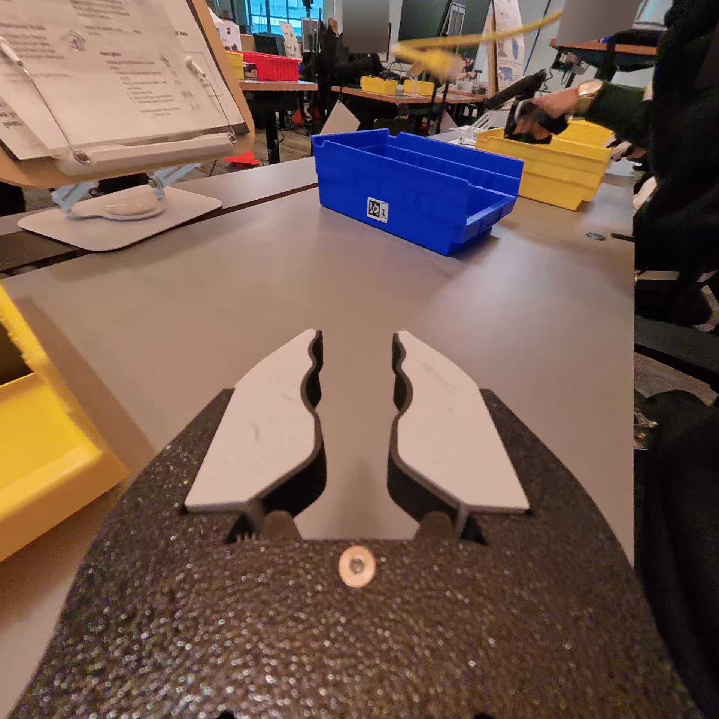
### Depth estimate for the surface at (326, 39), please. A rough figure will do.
310 centimetres

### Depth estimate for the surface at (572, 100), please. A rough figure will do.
57 centimetres

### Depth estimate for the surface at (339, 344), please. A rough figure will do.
29 centimetres

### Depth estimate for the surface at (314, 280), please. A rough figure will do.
37 centimetres

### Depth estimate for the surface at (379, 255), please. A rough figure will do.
44 centimetres

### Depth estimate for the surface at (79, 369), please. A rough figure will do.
24 centimetres

